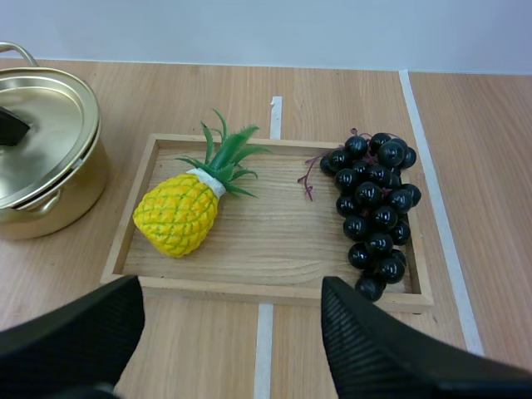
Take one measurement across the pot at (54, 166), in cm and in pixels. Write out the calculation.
Real size: about 15.5 cm
Edges: (54, 69), (54, 230)
Apparent size = 230 - 69 = 161 px
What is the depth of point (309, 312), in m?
0.265
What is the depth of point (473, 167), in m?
0.340
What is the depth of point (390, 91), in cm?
40.2
